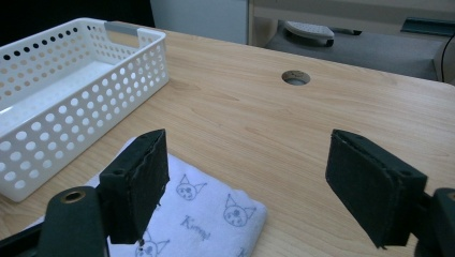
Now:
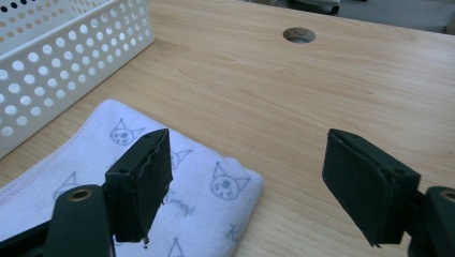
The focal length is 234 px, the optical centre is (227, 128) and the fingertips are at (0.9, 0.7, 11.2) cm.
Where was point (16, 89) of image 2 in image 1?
[58, 128]
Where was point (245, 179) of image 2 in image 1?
[252, 208]
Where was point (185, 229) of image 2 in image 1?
[202, 251]
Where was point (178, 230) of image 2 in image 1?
[197, 252]
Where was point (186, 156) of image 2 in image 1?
[202, 189]
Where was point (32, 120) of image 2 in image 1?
[66, 153]
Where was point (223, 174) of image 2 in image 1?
[234, 204]
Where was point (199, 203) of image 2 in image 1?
[214, 229]
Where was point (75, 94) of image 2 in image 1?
[102, 130]
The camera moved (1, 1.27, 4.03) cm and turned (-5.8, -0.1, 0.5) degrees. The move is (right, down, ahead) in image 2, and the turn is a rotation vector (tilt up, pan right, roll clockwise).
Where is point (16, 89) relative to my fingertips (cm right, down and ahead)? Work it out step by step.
Same point in image 1: (58, 128)
Lens distortion: small
Corrected for the turn = (58, 128) rotated by (5.8, 0.1, -0.5) degrees = (58, 106)
Disparity in x = 58 - 16 = 42 px
Pixels from centre = 58 - 227 = -169 px
Depth = (focal length * move right - pixels from centre * move ahead) / disparity = (234 * 1 - (-169) * 4.03) / 42 = (234 - (-681.07)) / 42 = 915.07 / 42 = 21.8 cm
Right of the camera ≈ -19.8 cm
Down from the camera ≈ -3.7 cm
From the fingertips = (right, down, depth) - fingertips = (-19.8, -3.7, 21.8) - (0.9, 0.7, 11.2) = (-20.7, -4.4, 10.6) cm
Would closing now pinch that exact spot? no
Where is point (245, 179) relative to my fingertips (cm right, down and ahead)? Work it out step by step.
Same point in image 1: (252, 208)
Lens distortion: small
Corrected for the turn = (252, 208) rotated by (5.8, 0.1, -0.5) degrees = (252, 182)
Disparity in x = 252 - 245 = 7 px, too small to triangulate
Depth ≈ 17.4 cm
Right of the camera = (x - centre x) * depth / focal length = (245 - 227) * 17.4 / 234 = 1.3 cm
Down from the camera = (y - centre y) * depth / focal length = (179 - 128) * 17.4 / 234 = 3.8 cm
From the fingertips = (right, down, depth) - fingertips = (1.3, 3.8, 17.4) - (0.9, 0.7, 11.2) = (0.4, 3.1, 6.2) cm
Would closing now pinch that exact spot? no
